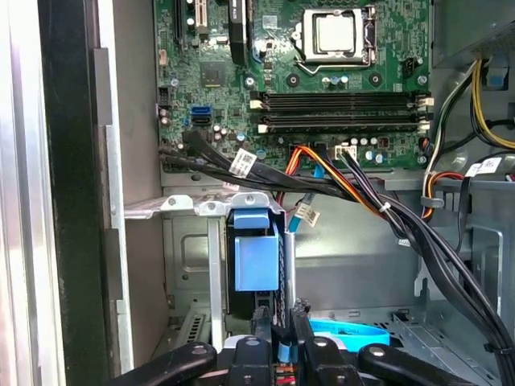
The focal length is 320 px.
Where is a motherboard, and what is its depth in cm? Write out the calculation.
Location: (272, 76)
Opposite edges: (158, 84), (428, 84)
Span in the image = 428 - 158 = 270 px
Real span ≈ 24.4 cm
Depth = focal length · real span / span in the image = 320 · 24.4 / 270 = 28.9 cm
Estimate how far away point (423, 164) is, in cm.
29.4
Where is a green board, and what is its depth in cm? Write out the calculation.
Location: (403, 19)
Opposite edges: (158, 84), (426, 84)
Span in the image = 426 - 158 = 268 px
Real span ≈ 24.2 cm
Depth = focal length · real span / span in the image = 320 · 24.2 / 268 = 28.9 cm
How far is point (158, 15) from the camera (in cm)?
27.6
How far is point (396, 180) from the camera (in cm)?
30.2
